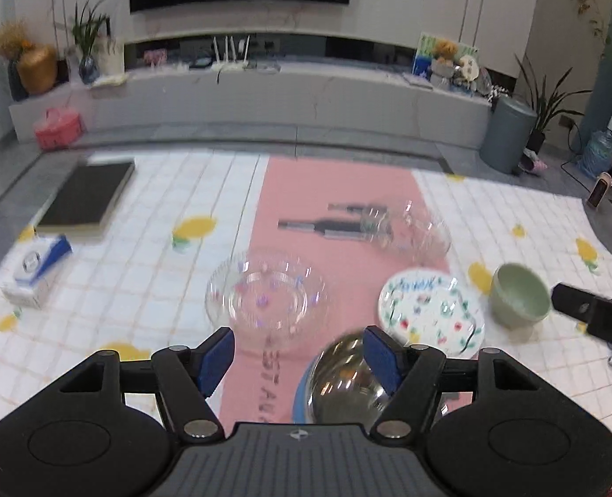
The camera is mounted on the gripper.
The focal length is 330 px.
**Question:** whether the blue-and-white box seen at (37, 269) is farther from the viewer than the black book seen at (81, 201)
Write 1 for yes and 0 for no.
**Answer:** 0

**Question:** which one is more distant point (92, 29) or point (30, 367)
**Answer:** point (92, 29)

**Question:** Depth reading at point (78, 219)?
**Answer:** roughly 0.43 m

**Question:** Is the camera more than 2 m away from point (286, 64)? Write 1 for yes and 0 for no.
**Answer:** 0

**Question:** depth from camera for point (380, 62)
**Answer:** roughly 1.67 m

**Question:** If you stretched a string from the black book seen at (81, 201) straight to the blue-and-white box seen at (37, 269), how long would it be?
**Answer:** roughly 0.16 m

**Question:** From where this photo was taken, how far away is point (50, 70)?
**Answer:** roughly 1.40 m

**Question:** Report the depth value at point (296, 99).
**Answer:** roughly 1.57 m

